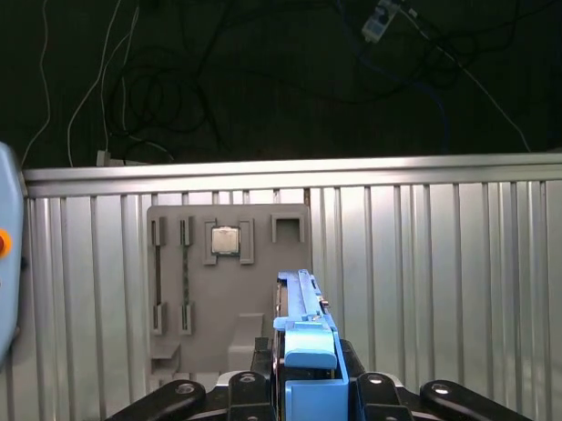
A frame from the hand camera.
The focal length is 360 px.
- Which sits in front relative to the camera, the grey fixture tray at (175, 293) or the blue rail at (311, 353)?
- the blue rail
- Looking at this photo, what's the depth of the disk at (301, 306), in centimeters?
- 17.4 cm
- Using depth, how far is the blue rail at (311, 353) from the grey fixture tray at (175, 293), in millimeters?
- 373 mm
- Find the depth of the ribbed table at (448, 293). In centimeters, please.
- 47.7 cm
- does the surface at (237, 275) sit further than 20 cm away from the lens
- yep
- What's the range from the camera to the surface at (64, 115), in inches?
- 52.0 in
